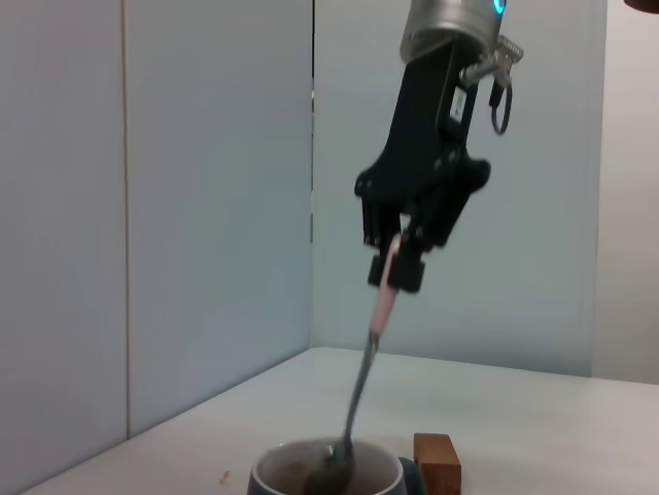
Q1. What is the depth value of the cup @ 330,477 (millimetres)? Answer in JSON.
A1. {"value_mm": 355}

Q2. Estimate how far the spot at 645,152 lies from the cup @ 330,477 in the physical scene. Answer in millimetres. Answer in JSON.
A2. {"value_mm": 1930}

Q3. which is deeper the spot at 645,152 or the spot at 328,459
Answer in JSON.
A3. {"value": "spot at 645,152"}

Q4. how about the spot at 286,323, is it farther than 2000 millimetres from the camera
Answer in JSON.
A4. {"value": false}

